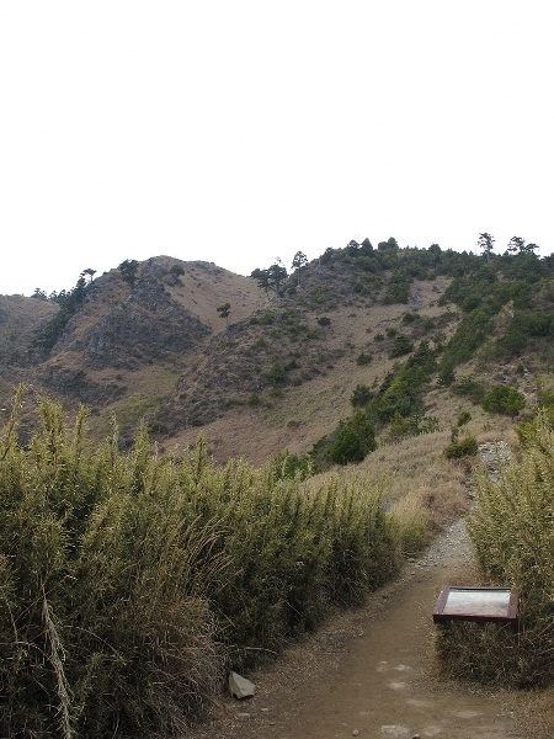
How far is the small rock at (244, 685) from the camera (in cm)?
510.5
